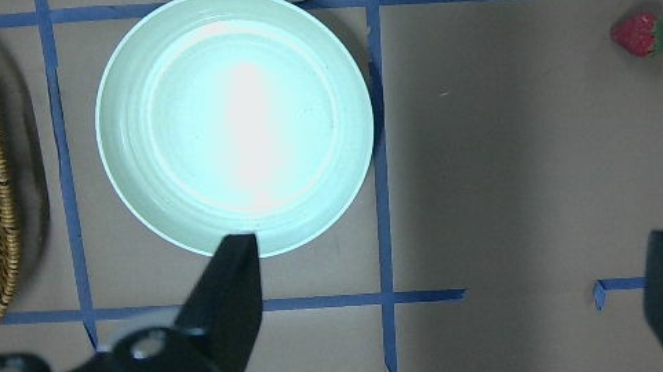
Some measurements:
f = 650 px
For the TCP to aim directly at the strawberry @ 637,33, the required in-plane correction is 145 mm to the right and 19 mm up.
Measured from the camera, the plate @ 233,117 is 478 mm away.
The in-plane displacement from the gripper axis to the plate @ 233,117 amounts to 146 mm to the left and 45 mm down.
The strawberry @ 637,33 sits 454 mm from the camera.
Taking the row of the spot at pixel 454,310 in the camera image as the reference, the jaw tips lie above it.
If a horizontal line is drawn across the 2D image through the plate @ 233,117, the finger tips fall below it.
